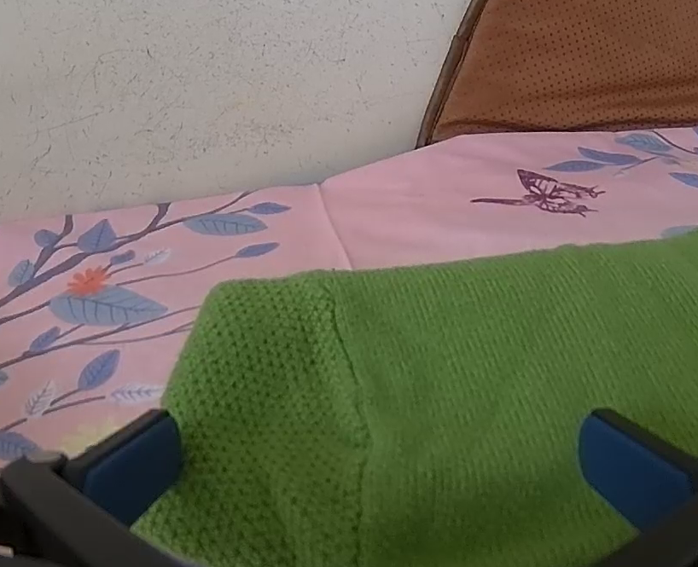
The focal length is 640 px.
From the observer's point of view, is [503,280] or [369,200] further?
[369,200]

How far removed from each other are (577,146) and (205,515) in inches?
14.61

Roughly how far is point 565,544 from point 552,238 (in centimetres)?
20.5

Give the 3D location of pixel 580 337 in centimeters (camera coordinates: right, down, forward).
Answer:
(7.1, 1.7, 18.6)

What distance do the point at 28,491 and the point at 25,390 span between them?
186mm

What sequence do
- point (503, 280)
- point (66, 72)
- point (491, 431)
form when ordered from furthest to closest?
point (66, 72)
point (503, 280)
point (491, 431)

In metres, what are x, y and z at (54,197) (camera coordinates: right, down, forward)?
(-0.203, -0.058, 0.401)

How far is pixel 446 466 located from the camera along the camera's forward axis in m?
0.152

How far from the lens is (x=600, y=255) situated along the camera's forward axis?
21.2cm

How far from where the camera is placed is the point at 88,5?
1.145 feet

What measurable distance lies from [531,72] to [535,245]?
186 millimetres

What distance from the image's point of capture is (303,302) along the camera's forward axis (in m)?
0.206

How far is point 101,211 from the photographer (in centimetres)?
41.4

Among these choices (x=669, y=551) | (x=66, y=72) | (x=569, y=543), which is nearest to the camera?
(x=669, y=551)

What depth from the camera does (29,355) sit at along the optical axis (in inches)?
10.50

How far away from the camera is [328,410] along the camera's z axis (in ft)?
0.581

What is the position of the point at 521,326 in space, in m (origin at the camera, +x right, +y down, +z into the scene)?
(0.053, 0.014, 0.191)

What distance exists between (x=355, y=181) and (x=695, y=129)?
0.945 feet

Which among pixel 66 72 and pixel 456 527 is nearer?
pixel 456 527

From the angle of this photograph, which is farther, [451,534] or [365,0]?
[365,0]

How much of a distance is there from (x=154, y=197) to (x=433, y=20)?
0.229 metres

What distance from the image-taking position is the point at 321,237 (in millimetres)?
357

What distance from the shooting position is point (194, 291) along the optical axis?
1.016 ft
